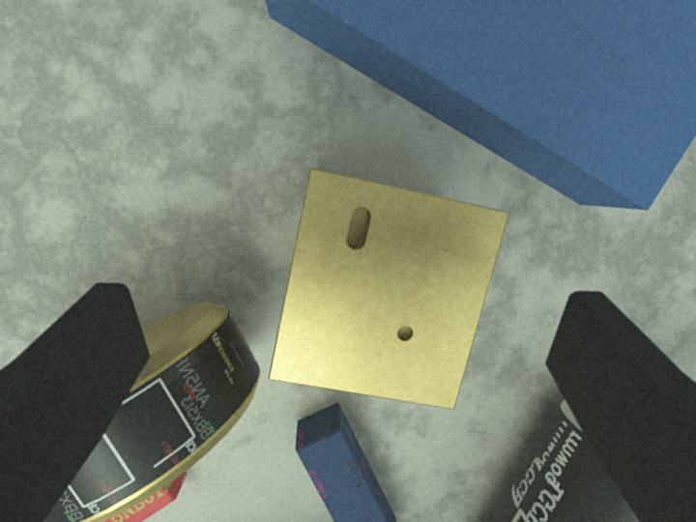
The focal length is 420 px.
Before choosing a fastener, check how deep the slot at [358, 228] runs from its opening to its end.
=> About 0.4 inches.
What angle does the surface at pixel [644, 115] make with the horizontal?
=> About 0°.
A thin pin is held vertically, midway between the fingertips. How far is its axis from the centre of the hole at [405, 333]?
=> About 1.0 inches.
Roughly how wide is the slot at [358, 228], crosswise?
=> About 0.2 inches.
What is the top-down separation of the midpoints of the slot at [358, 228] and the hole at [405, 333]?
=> About 1.4 inches.
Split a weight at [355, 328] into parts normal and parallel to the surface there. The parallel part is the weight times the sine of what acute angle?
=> About 0°.
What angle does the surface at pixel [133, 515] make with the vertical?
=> About 90°.
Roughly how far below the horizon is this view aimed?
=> About 79°.
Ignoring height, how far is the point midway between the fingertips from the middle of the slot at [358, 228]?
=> About 0.8 inches.
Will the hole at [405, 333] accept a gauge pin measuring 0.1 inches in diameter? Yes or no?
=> Yes.
